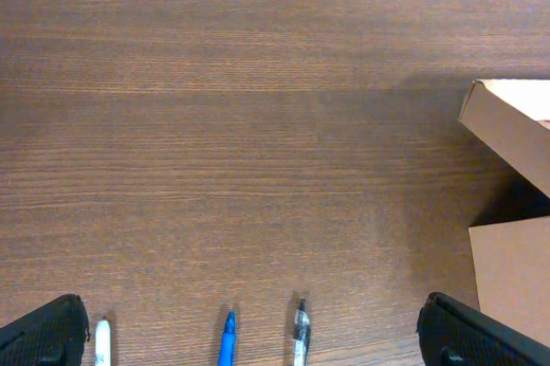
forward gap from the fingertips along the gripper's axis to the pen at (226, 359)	11.8 cm
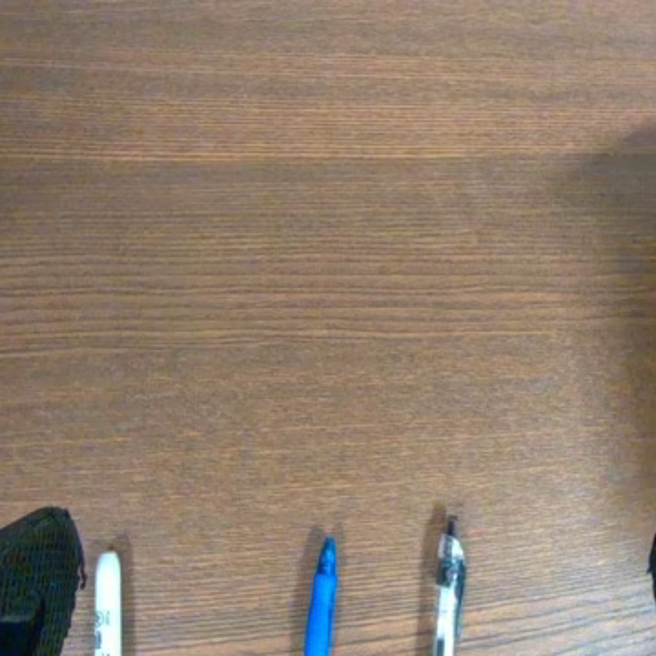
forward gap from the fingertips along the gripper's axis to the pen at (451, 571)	13.5 cm
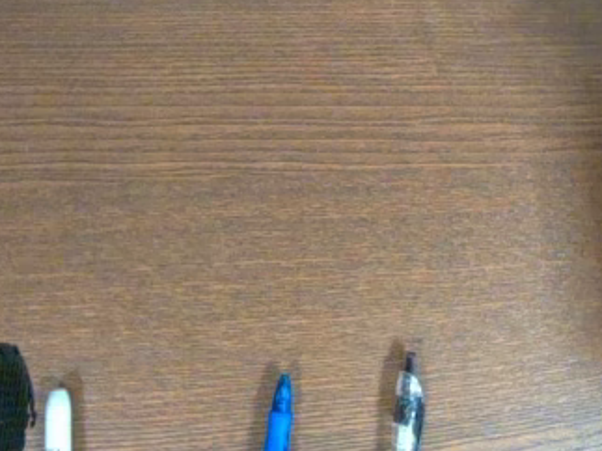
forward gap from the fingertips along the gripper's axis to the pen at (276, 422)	12.7 cm
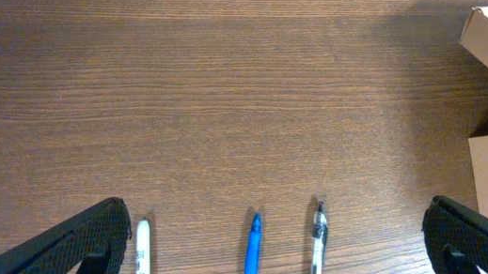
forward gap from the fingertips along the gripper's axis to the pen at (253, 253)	11.8 cm
